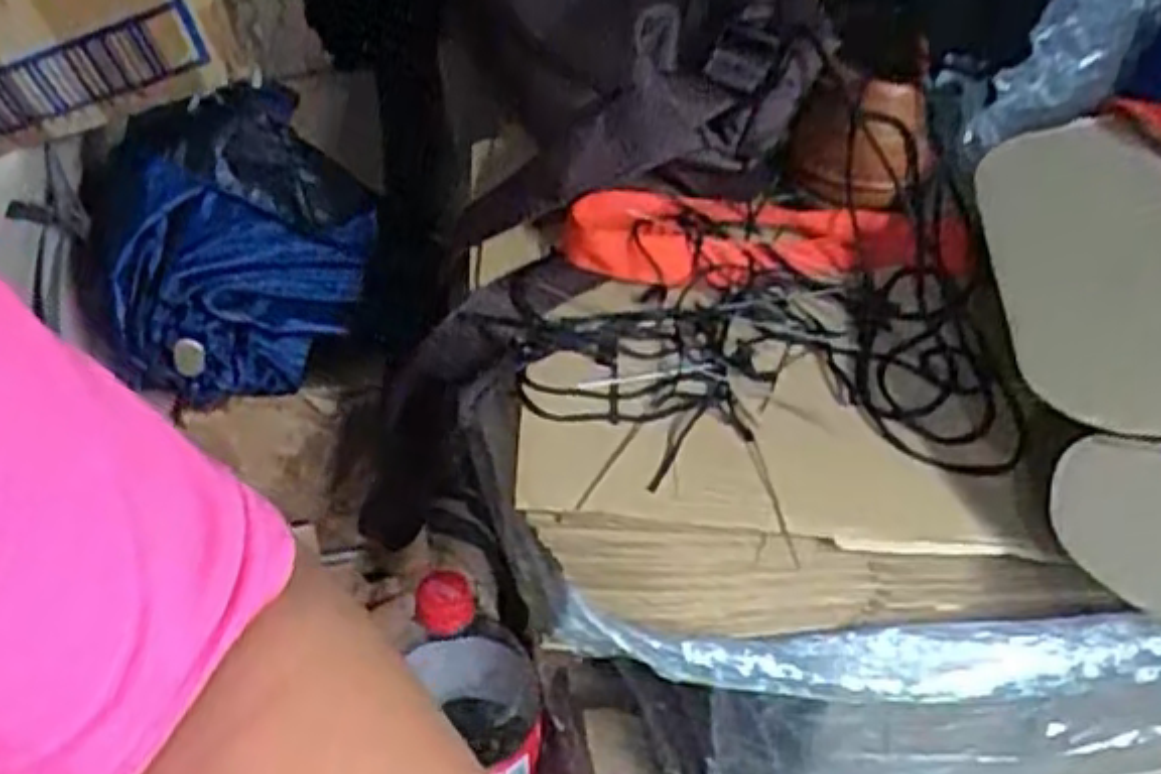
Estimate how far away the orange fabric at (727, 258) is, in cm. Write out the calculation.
Edge pixels: (561, 231), (971, 265)
Actual size ≈ 18.6 cm
Size in the image = √((971 - 561)² + (265 - 231)²) = 411 px
Focal length ≈ 1120 px
Depth = focal length × actual size / size in the image = 1120 × 18.6 / 411 = 50.7 cm
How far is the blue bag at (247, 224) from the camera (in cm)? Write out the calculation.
Edge pixels: (230, 85), (230, 398)
Actual size ≈ 15.7 cm
Size in the image = 398 - 85 = 313 px
Depth = focal length × actual size / size in the image = 1120 × 15.7 / 313 = 56.2 cm
